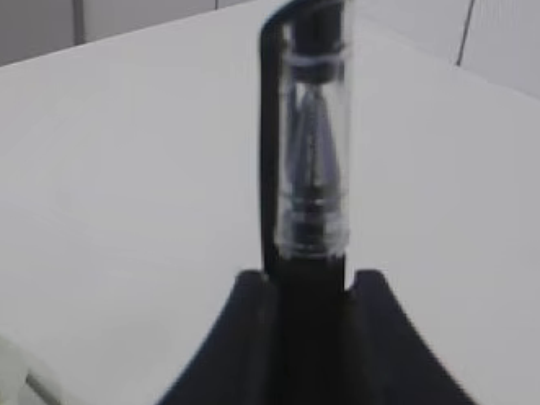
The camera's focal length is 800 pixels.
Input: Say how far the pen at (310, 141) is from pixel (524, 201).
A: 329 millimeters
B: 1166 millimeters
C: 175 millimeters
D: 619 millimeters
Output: D
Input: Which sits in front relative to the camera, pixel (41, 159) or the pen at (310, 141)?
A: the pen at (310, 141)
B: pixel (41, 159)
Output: A
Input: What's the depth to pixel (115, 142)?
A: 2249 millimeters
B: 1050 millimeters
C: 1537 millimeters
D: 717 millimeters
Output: D
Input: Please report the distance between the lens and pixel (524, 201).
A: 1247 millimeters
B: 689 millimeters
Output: B
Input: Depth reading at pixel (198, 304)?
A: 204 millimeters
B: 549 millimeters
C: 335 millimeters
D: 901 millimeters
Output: B
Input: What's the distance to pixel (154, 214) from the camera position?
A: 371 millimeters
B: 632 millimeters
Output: B
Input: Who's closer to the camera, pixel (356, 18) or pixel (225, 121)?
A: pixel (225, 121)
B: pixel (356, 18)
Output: A
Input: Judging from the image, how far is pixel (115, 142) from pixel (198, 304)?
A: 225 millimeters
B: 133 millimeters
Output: A
